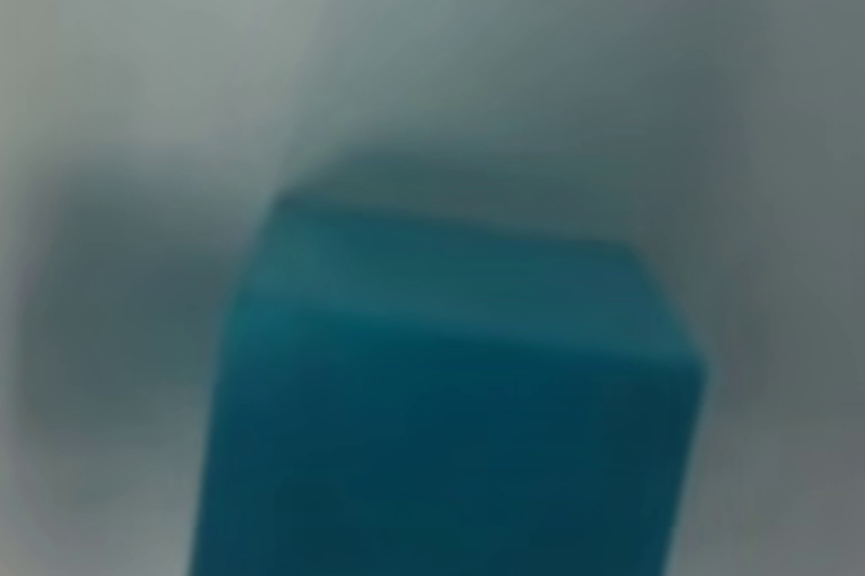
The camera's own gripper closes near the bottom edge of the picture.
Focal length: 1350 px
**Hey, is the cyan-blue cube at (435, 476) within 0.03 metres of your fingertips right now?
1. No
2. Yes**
2

